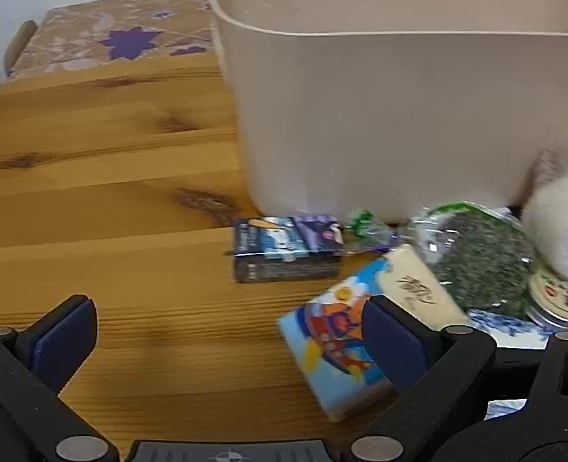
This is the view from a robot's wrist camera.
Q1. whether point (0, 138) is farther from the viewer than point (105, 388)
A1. yes

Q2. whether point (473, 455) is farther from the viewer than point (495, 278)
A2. no

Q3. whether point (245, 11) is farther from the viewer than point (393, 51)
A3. yes

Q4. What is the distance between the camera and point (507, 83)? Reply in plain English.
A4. Point (507, 83) sits about 194 mm away.

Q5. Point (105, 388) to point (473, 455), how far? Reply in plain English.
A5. roughly 180 mm

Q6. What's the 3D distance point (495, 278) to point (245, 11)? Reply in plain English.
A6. Roughly 258 mm in a straight line.

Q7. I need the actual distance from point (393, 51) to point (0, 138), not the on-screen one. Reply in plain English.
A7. Looks like 310 mm.

